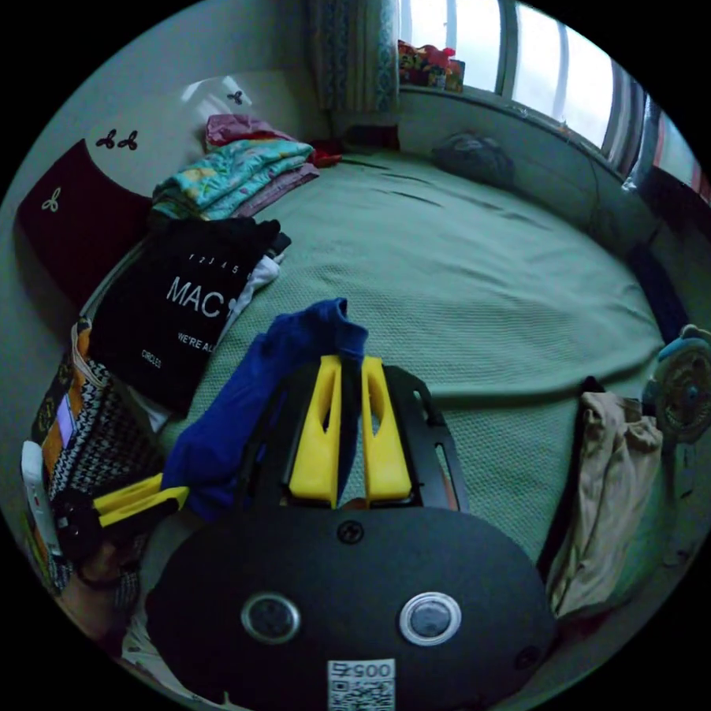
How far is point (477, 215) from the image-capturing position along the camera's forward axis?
1.864 ft

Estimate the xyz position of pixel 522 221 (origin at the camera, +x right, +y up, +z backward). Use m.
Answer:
(0.615, 0.506, -0.593)

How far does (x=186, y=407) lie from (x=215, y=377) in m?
0.074

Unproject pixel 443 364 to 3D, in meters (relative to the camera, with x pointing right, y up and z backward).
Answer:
(0.130, -0.012, -0.310)

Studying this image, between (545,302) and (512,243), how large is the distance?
0.244 meters

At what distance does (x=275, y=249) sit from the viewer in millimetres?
406

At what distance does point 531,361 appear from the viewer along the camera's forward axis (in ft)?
1.010

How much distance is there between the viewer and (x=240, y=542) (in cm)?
3.8

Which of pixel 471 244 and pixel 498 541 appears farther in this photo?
pixel 471 244

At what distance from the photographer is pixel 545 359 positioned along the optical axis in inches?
12.13

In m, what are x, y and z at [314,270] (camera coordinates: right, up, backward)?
(-0.080, 0.163, -0.404)

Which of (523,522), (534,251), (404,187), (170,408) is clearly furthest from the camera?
(404,187)

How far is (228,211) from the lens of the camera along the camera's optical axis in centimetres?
49.4

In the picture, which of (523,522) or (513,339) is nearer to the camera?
(523,522)

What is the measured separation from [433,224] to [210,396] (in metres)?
0.633

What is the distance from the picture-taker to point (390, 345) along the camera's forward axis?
32.7cm

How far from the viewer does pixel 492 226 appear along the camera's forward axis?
538 millimetres

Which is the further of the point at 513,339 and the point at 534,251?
the point at 534,251

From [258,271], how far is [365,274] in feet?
0.642

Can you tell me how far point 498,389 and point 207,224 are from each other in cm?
58.7

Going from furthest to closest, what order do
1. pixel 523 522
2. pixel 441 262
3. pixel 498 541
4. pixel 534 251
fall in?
1. pixel 534 251
2. pixel 441 262
3. pixel 523 522
4. pixel 498 541

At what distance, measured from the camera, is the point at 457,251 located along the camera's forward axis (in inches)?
17.37

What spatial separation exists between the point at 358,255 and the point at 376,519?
0.452m
